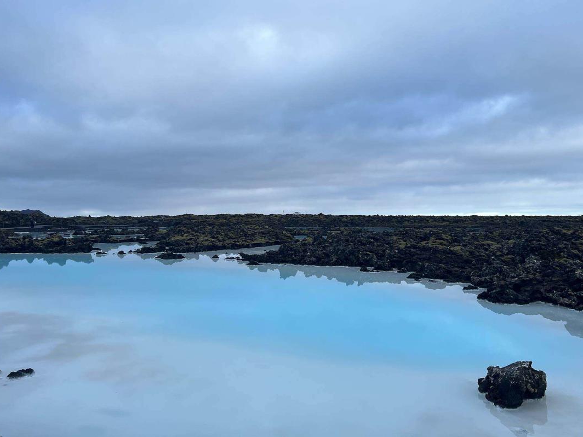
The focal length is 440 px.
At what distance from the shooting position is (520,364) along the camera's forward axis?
28.1 ft

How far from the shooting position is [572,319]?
1453 cm

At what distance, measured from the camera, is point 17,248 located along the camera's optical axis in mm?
41765

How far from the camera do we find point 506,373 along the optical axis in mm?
8281

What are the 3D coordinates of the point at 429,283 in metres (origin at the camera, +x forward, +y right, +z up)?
(22.09, 7.06, -3.36)

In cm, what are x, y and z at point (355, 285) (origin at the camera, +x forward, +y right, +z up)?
(2274, 338, -350)

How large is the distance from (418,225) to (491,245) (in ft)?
139

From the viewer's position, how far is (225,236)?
160 ft

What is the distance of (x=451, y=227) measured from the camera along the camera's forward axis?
67.5 metres

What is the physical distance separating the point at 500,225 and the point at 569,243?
47419 millimetres

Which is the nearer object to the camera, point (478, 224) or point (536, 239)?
point (536, 239)

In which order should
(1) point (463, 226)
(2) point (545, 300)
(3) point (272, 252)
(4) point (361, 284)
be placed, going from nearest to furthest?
(2) point (545, 300) → (4) point (361, 284) → (3) point (272, 252) → (1) point (463, 226)

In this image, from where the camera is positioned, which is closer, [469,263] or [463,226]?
[469,263]

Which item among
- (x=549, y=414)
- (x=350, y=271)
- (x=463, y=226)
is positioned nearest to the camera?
(x=549, y=414)

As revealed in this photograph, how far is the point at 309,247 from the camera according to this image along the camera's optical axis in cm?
3238

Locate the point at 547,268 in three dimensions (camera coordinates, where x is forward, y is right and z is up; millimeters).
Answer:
(20957, 12544, -2432)

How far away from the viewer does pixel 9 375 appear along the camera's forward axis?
9762 mm

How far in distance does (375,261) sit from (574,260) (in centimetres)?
1068

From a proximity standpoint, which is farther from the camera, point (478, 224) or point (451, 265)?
point (478, 224)

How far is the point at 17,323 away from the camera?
48.6ft

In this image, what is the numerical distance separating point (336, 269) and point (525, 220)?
205 feet

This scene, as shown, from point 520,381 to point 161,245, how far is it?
126 feet

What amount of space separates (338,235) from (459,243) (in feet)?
41.8
